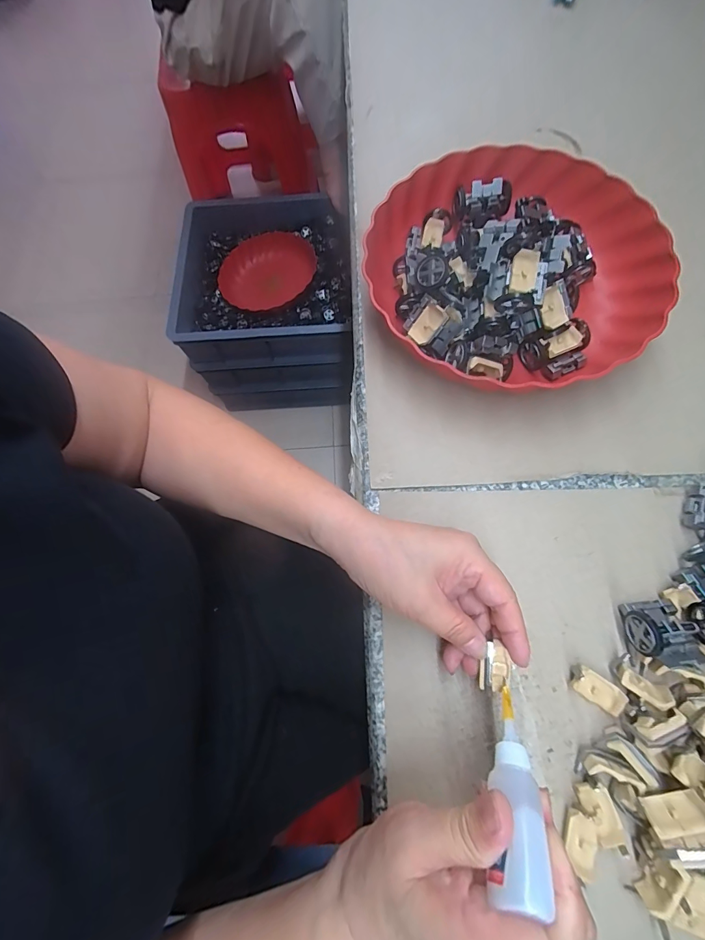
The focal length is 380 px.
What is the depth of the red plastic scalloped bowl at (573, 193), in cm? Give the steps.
Edge pixels: (362, 268), (679, 268)
Physical size ≈ 27.4 cm
Size in pixels = 679 − 362 = 317 px
Distance = focal length × physical size / size in pixels = 380 × 27.4 / 317 = 32.8 cm
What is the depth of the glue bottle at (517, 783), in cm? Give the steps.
Edge pixels: (505, 684), (528, 918)
Physical size ≈ 11.6 cm
Size in pixels = √((528 − 505)² + (918 − 684)²) = 235 px
Distance = focal length × physical size / size in pixels = 380 × 11.6 / 235 = 18.8 cm
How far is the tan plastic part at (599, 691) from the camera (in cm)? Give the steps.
Edge pixels: (570, 673), (625, 708)
Physical size ≈ 4.3 cm
Size in pixels = √((625 − 570)² + (708 − 673)²) = 65 px
Distance = focal length × physical size / size in pixels = 380 × 4.3 / 65 = 25.1 cm
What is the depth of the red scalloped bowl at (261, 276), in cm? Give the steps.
Edge pixels: (218, 272), (315, 271)
Physical size ≈ 25.9 cm
Size in pixels = √((315 − 218)² + (272 − 271)²) = 97 px
Distance = focal length × physical size / size in pixels = 380 × 25.9 / 97 = 101.5 cm
